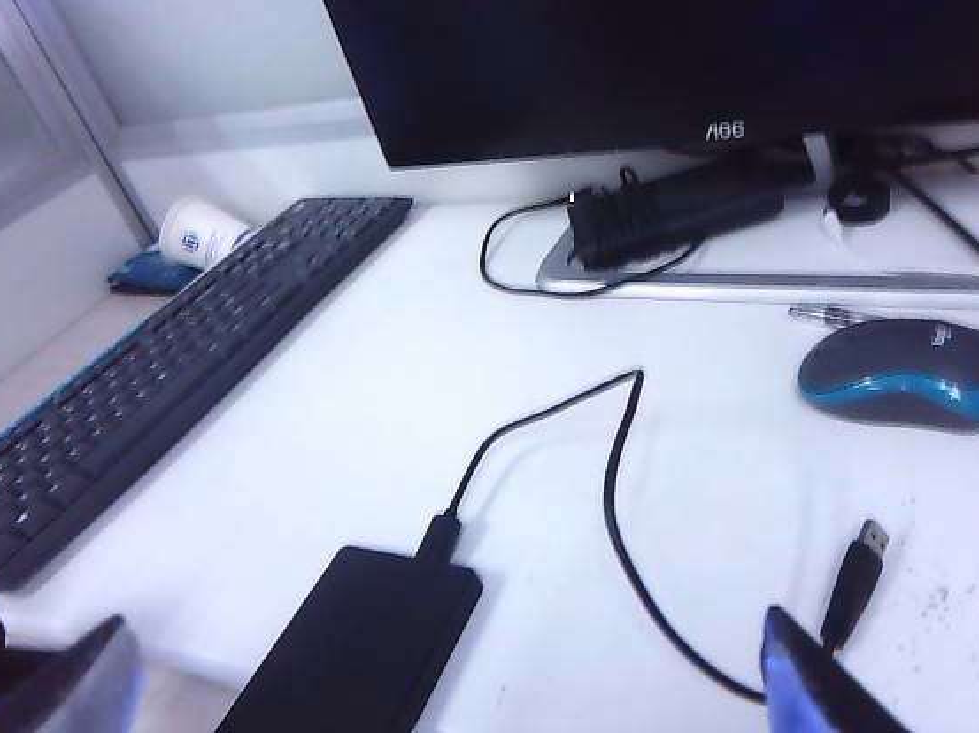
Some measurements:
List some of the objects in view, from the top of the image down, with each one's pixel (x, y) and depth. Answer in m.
1. white paper cup: [195, 232]; 0.827 m
2. black USB cable: [861, 569]; 0.317 m
3. black external hard drive: [367, 648]; 0.349 m

